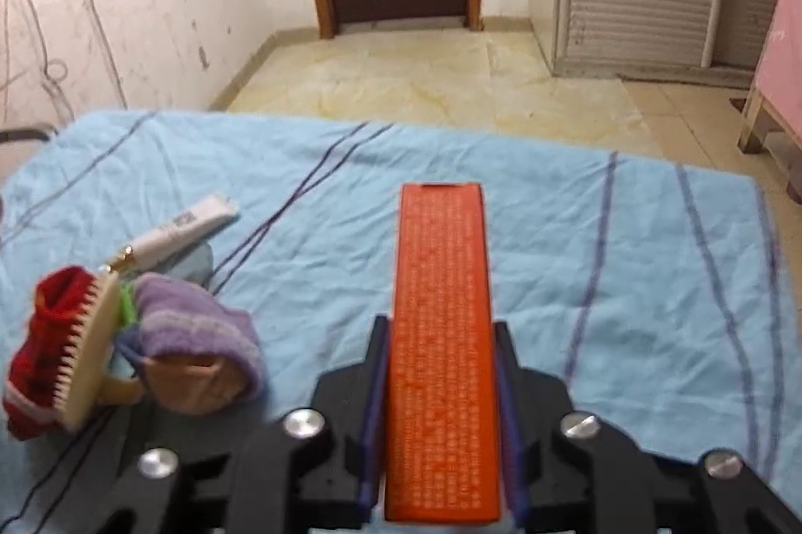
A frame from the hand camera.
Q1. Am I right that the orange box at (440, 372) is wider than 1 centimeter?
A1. Yes.

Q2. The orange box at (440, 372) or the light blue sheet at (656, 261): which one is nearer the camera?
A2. The closer one is the orange box.

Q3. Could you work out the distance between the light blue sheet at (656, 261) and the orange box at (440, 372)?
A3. It comes to 149 millimeters.

